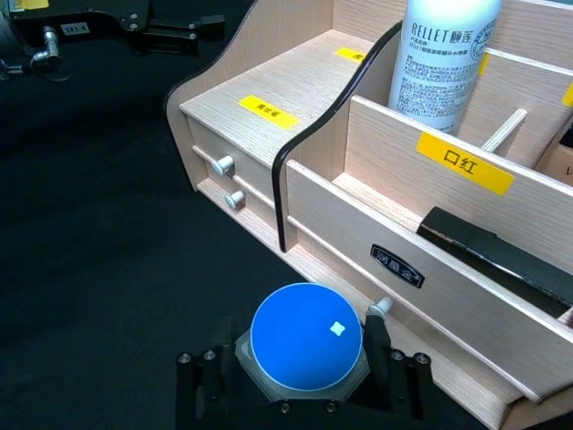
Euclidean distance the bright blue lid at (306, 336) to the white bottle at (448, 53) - 15.4 cm
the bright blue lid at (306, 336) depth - 16.8 cm
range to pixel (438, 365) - 20.2 cm
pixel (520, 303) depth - 13.6 cm
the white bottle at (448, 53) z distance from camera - 17.1 cm
